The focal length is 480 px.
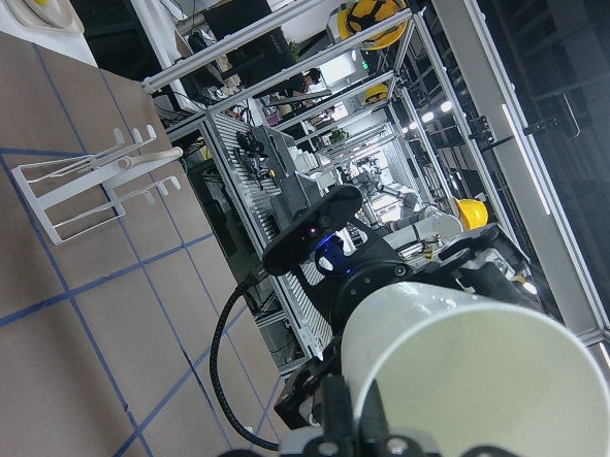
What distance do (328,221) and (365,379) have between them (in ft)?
0.65

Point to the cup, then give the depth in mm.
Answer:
[474,377], 188 mm

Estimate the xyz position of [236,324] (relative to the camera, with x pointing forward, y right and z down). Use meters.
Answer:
(1.309, -0.186, 0.263)

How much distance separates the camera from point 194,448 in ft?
2.86

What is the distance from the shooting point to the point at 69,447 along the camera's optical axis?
61.3 centimetres

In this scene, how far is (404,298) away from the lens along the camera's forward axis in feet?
0.59

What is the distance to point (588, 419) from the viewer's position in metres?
0.15

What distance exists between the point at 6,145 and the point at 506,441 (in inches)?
31.69

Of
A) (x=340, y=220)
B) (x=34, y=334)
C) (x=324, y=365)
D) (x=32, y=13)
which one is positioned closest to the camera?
(x=324, y=365)

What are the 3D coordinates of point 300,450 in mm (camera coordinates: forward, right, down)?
(115, -1, 53)

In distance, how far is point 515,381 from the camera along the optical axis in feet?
0.58

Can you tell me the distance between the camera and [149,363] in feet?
2.80

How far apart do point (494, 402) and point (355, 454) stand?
8.8 cm

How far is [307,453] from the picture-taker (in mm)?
111

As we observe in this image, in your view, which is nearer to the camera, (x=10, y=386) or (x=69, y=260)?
(x=10, y=386)

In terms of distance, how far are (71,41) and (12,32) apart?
235 millimetres

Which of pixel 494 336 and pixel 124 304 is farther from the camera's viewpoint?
pixel 124 304

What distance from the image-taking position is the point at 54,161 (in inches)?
32.11
